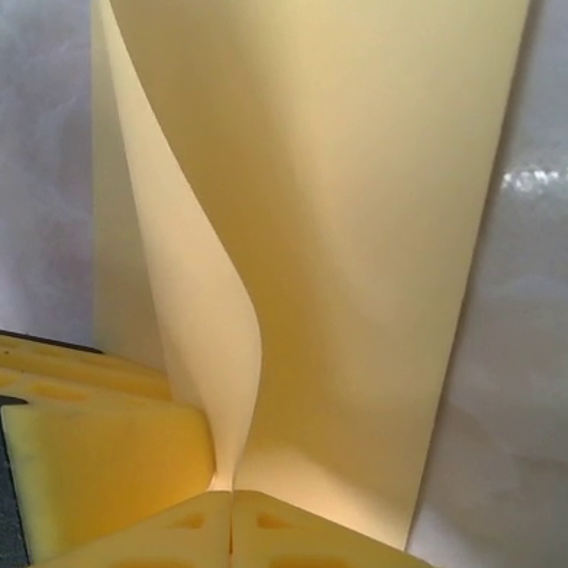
Along the gripper's pointing direction, would the paper at column 312, row 128 lie beyond a 5.7 centimetres advance? No.
How far should you strafe to line up with the paper at column 312, row 128? Report lengths in cm. 1.2 to the right
From what the wrist cam shows, up or down to be dead-on the paper at column 312, row 128? up
